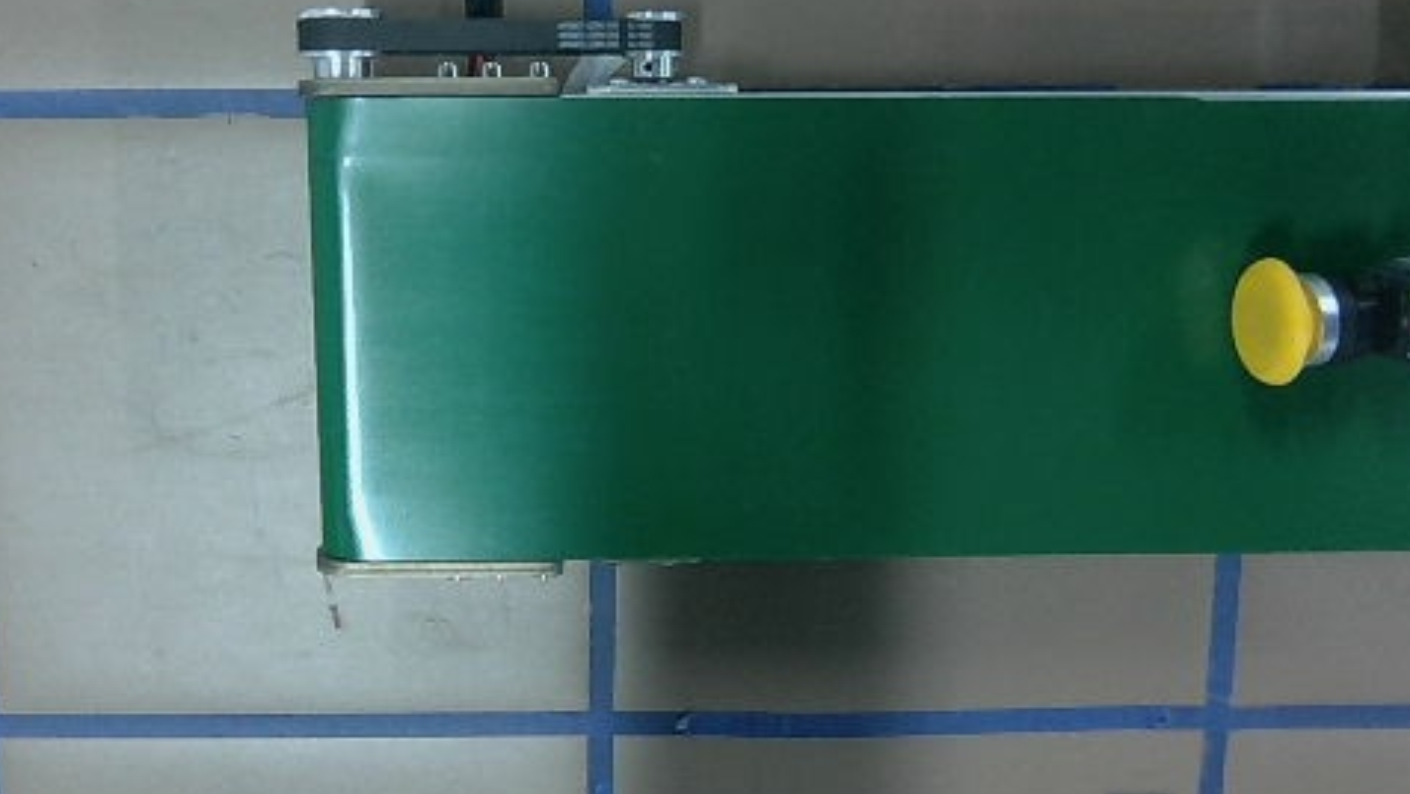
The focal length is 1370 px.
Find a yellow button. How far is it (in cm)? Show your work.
Location: (1275, 309)
Endpoints: (1237, 287), (1310, 361)
Apparent size = sqrt((1310 - 1237)^2 + (361 - 287)^2) = 104 px
Physical size: about 3.2 cm
Depth = focal length * physical size / apparent size = 1370 * 3.2 / 104 = 42.2 cm
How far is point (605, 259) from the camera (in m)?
0.434
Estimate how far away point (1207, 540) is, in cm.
44.8
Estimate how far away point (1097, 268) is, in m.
0.436
